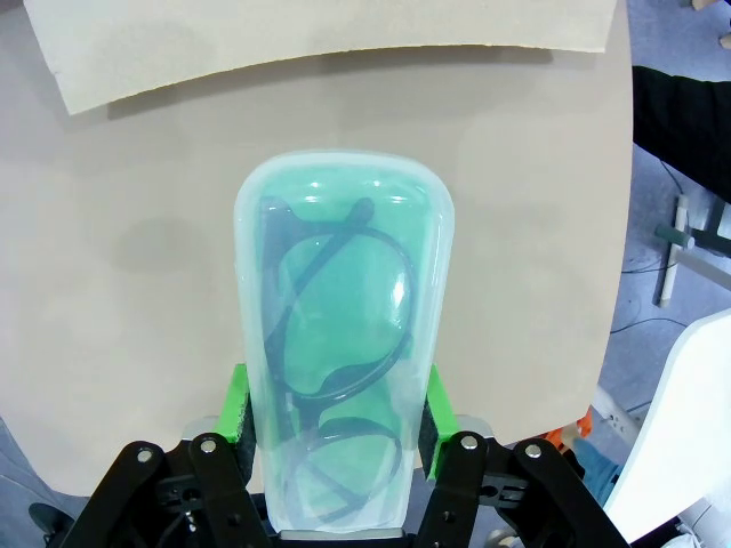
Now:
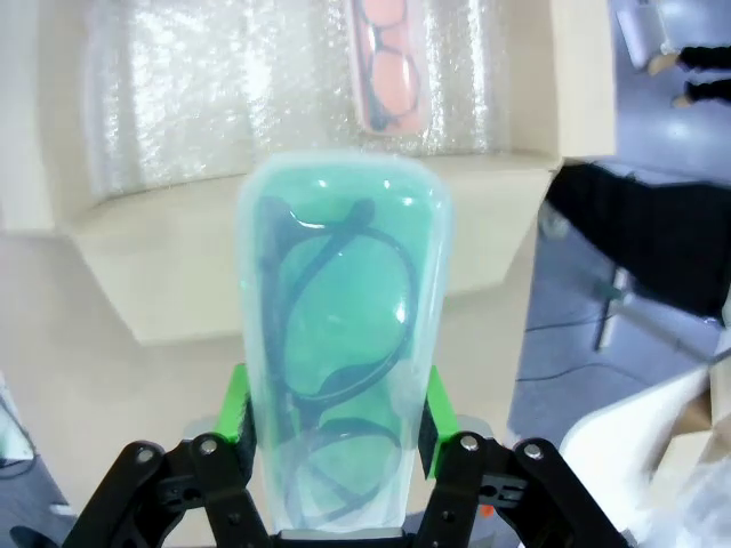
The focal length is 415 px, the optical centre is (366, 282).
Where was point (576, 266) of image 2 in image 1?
[636, 205]
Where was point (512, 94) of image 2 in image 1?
out of view
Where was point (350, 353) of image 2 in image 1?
moved
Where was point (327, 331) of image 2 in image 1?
moved
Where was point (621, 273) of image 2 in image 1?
[682, 214]
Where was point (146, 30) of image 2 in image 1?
out of view
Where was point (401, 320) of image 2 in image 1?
moved
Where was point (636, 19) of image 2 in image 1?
out of view
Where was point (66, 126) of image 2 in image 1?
out of view
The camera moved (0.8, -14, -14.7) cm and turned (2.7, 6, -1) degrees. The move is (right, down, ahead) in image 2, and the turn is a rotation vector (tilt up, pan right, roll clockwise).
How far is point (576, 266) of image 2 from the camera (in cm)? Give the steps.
In image 1: (636, 205)
Lens distortion: too large to triangulate
Depth: about 156.1 cm
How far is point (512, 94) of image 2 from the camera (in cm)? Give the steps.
In image 1: out of view, so can't triangulate
Depth: about 31.7 cm
